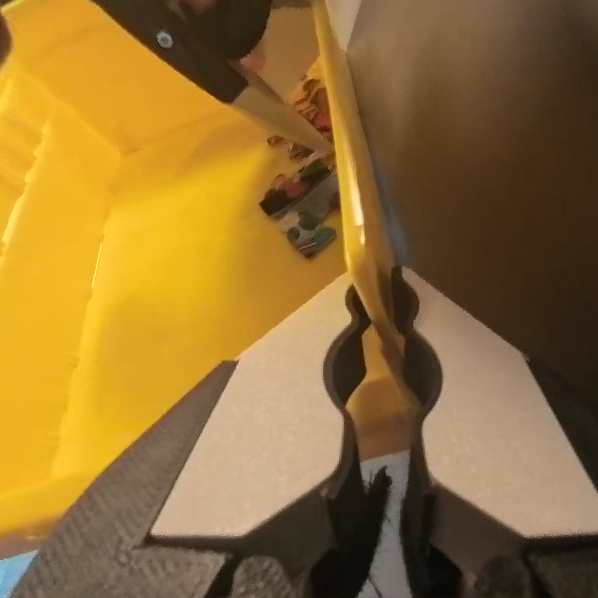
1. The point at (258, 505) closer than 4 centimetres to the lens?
No.
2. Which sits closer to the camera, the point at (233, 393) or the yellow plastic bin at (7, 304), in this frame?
The point at (233, 393).
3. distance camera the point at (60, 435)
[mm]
254 millimetres.
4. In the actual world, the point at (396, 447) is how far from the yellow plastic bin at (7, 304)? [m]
0.210 metres.
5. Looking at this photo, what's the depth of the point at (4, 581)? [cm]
264.2 centimetres.
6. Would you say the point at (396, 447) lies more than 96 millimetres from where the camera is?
Yes.
